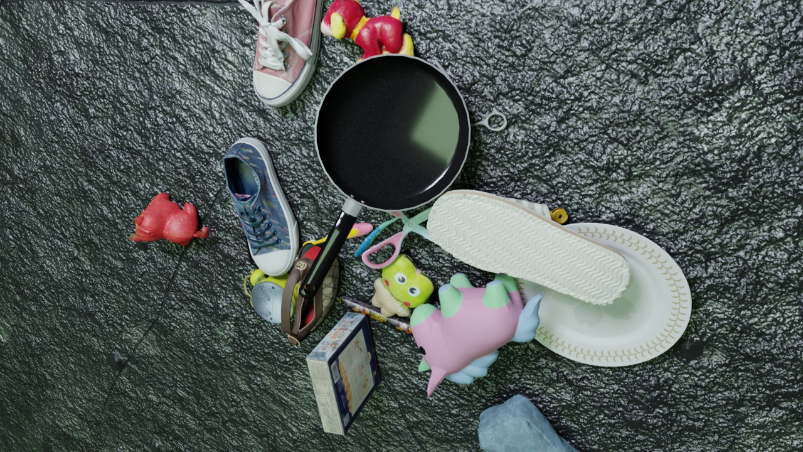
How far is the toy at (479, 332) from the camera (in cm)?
85.3
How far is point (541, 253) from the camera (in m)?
0.75
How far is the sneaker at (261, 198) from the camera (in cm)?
92.6
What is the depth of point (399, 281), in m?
0.90
